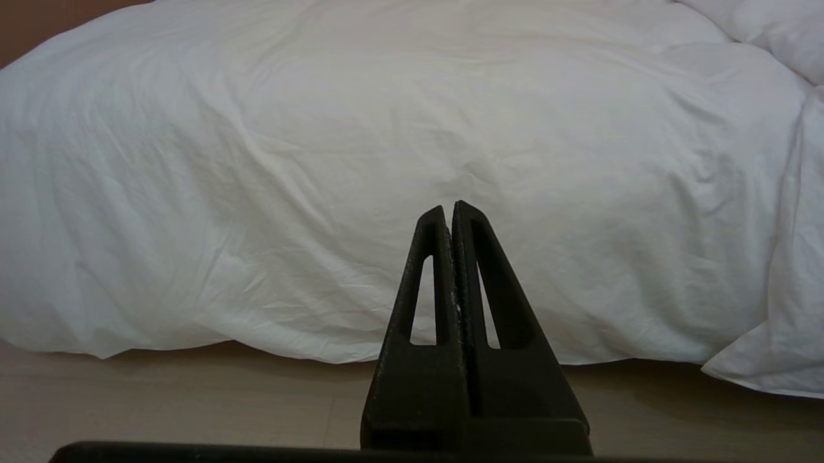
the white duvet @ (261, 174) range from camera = 54 centimeters
